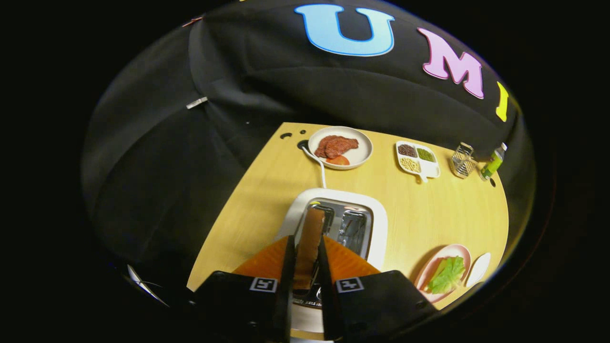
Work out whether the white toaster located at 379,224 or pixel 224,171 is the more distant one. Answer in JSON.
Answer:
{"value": "pixel 224,171"}
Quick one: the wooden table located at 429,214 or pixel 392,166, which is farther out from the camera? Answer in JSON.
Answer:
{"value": "pixel 392,166"}
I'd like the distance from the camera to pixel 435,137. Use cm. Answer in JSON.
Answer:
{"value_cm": 48.6}
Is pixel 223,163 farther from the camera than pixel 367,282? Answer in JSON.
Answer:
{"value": true}
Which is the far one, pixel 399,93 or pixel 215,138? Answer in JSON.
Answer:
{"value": "pixel 215,138"}
